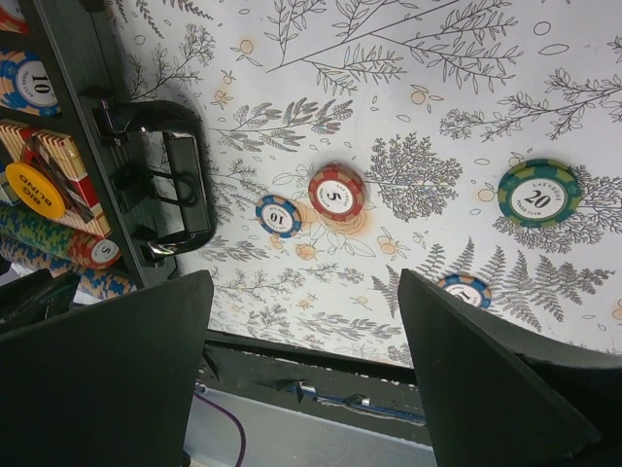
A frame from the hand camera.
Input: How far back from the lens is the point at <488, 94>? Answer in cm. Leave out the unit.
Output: 19.5
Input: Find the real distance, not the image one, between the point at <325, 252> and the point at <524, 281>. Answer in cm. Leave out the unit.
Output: 14.6
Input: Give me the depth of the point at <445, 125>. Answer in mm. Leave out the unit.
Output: 213
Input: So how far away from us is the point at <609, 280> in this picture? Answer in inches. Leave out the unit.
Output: 9.1
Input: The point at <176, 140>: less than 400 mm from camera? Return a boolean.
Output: True
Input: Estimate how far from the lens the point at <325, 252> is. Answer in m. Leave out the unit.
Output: 0.314
